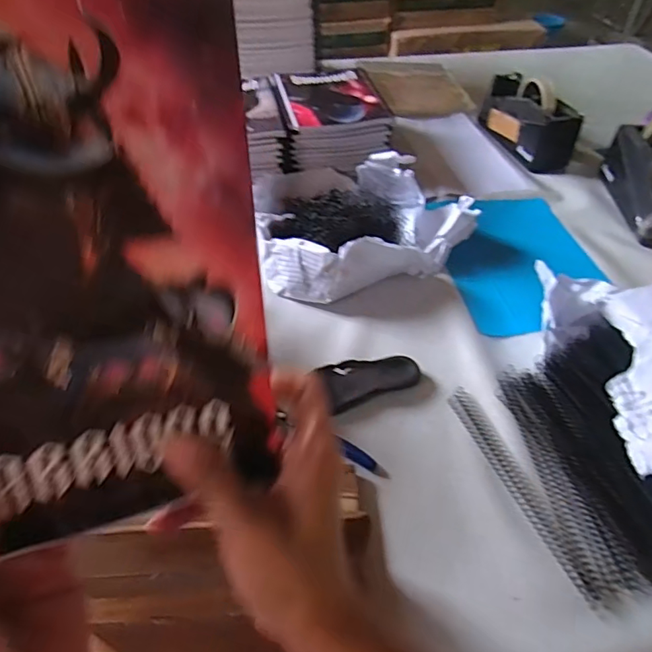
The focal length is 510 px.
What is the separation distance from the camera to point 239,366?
21.6 centimetres

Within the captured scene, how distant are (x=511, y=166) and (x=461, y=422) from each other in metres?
0.520

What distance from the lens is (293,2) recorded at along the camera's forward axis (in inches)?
35.25

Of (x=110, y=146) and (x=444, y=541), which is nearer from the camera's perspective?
(x=110, y=146)

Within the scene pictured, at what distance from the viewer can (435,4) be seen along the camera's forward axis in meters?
1.730

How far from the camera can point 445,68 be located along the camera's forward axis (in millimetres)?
1126

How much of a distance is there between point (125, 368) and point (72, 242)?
0.052 m

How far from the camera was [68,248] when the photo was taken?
18.0 centimetres

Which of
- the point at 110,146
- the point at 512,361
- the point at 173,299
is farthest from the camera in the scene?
the point at 512,361

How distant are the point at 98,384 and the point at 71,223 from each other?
0.062m

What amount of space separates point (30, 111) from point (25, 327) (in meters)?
0.072

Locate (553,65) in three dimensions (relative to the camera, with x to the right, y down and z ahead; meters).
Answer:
(0.568, -0.650, 1.262)

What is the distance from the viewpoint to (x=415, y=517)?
44.7 cm

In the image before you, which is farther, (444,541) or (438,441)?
(438,441)

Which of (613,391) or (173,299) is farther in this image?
(613,391)

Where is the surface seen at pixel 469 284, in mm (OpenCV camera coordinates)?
(186, -54, 653)

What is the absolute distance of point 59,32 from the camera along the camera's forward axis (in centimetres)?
15.7

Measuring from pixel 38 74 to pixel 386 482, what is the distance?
409mm

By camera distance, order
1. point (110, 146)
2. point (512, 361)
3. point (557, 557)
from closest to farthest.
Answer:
point (110, 146) < point (557, 557) < point (512, 361)

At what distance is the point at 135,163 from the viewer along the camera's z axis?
0.176 metres

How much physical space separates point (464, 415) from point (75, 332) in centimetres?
41.4

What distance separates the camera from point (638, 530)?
1.358 ft

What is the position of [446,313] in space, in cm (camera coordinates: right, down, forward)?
(14.8, -1.5, 61.6)
